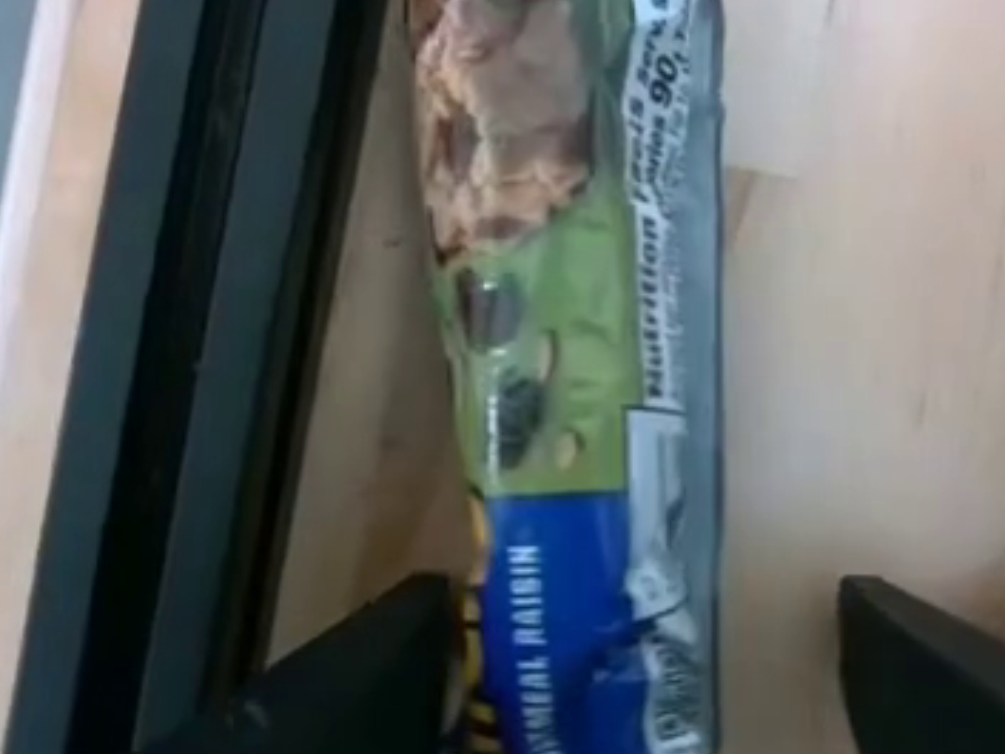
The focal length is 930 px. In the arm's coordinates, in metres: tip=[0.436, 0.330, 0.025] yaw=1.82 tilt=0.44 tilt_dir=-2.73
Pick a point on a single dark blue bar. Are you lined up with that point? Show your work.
Single dark blue bar: at (567, 416)
Going straight down, the gripper lands at: (645, 613)
Error right in the picture ≈ -0.007 m
Error up in the picture ≈ 0.019 m
Picture right, in the arm's axes = (cos(yaw), sin(yaw)) = (cos(1.82), sin(1.82)) = (-0.247, 0.969)
Picture up, in the arm's axes = (-sin(yaw), cos(yaw)) = (-0.969, -0.247)
Move = error right × picture right + error up × picture up = -0.007 × (-0.247, 0.969) + 0.019 × (-0.969, -0.247) = (-0.017, -0.011) m
New position = tip + move = (0.436, 0.330) + (-0.017, -0.011) = (0.419, 0.319) m
Length of the move = √((-0.017)² + (-0.011)²) = 0.02025 m
Lined up (within 0.02 m)? 0.02025 ≥ 0.02, so no
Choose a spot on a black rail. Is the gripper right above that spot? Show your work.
Black rail: at (186, 359)
Going straight down, the gripper lands at: (645, 613)
Error right in the picture ≈ -0.047 m
Error up in the picture ≈ 0.026 m
Picture right, in the arm's axes = (cos(yaw), sin(yaw)) = (cos(1.82), sin(1.82)) = (-0.247, 0.969)
Picture up, in the arm's axes = (-sin(yaw), cos(yaw)) = (-0.969, -0.247)
Move = error right × picture right + error up × picture up = -0.047 × (-0.247, 0.969) + 0.026 × (-0.969, -0.247) = (-0.014, -0.052) m
New position = tip + move = (0.436, 0.330) + (-0.014, -0.052) = (0.422, 0.278) m
Length of the move = √((-0.014)² + (-0.052)²) = 0.054 m
Lined up (within 0.02 m)? 0.054 ≥ 0.02, so no
